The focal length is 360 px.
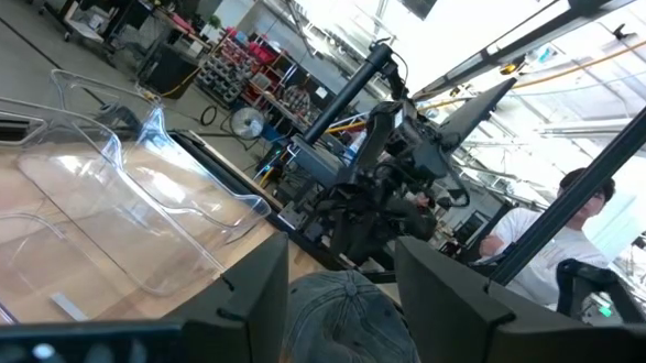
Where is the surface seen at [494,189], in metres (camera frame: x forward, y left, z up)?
(4.189, -2.001, -0.097)

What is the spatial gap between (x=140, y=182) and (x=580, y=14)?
2.21 m

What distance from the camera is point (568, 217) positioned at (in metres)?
0.71

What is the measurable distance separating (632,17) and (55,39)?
4548 mm

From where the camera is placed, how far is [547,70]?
3297 mm

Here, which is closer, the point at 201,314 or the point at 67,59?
the point at 201,314

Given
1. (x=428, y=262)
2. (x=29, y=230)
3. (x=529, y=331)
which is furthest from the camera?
(x=29, y=230)

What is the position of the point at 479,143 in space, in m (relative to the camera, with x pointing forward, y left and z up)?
(4.326, -1.876, 0.456)

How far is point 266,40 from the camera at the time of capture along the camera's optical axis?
180.33 inches

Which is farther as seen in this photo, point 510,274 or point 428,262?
point 510,274

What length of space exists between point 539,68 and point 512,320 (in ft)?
13.19

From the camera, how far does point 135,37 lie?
12.011 ft

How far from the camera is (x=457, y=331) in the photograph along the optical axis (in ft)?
0.23

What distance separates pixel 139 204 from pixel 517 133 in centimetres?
446.0

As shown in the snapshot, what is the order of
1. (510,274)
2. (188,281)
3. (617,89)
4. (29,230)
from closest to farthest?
(29,230)
(188,281)
(510,274)
(617,89)

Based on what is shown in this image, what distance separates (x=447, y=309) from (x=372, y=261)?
1.04m

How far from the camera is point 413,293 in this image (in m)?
0.09

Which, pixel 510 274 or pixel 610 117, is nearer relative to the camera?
pixel 510 274

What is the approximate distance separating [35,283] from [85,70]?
3.44 metres

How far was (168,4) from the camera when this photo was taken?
12.587 feet

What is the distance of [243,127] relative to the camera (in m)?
4.09

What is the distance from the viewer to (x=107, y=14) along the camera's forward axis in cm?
352.7

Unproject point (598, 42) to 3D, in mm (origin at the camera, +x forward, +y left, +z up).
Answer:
(2719, -2066, 1046)
